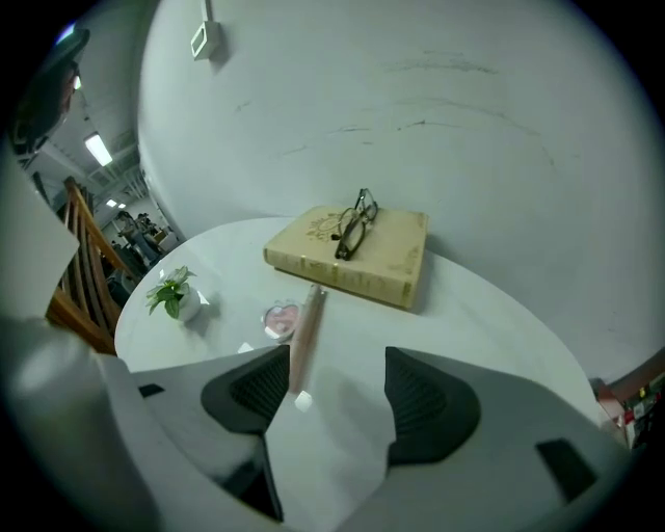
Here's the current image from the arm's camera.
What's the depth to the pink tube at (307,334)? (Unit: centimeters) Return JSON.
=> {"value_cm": 16.1}
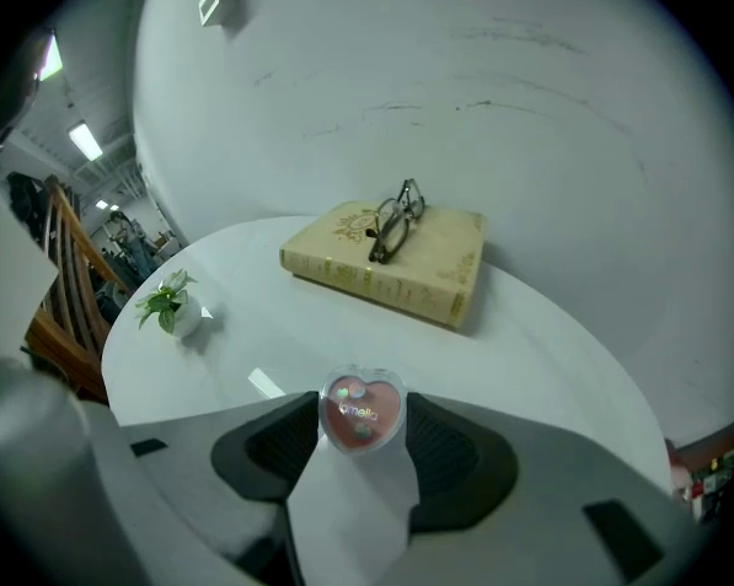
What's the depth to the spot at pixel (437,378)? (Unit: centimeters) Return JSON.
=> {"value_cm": 13.1}
